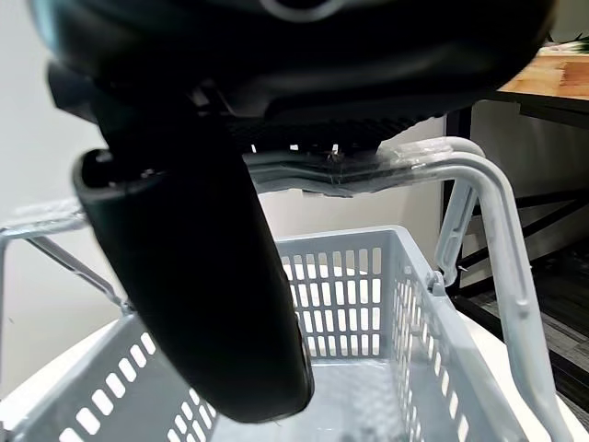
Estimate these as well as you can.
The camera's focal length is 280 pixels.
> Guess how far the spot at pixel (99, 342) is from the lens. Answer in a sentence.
In this image, the depth of the spot at pixel (99, 342) is roughly 21.6 centimeters.
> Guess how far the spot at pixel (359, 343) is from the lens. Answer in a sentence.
In this image, the depth of the spot at pixel (359, 343) is roughly 35.1 centimeters.
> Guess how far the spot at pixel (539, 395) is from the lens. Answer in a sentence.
In this image, the depth of the spot at pixel (539, 395) is roughly 8.7 centimeters.
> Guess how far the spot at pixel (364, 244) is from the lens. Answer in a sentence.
In this image, the depth of the spot at pixel (364, 244) is roughly 30.5 centimeters.
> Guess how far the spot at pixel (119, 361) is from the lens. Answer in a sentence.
In this image, the depth of the spot at pixel (119, 361) is roughly 22.2 centimeters.
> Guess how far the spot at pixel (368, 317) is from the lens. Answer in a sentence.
In this image, the depth of the spot at pixel (368, 317) is roughly 34.1 centimeters.
